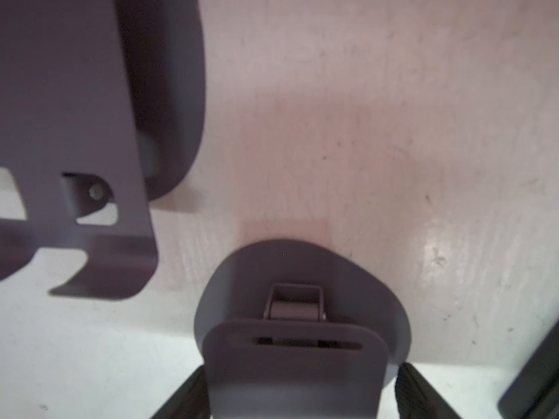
How far do the arm's fingertips sit from the grey phone stand near 294,401? Roughly is fine.
Answer: roughly 0.01 m
